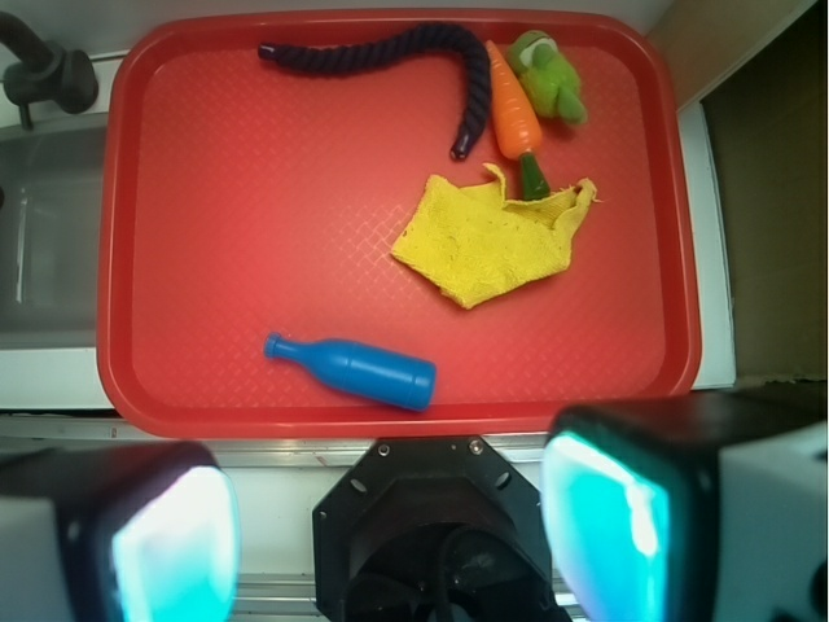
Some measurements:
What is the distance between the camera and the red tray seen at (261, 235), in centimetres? 29.3 centimetres
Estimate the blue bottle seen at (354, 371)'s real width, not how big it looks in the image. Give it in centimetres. 3.3 centimetres
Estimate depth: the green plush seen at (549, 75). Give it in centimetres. 27.8 centimetres
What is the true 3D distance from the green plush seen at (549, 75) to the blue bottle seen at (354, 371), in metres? 0.235 metres
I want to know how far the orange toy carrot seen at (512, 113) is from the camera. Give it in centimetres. 28.2 centimetres
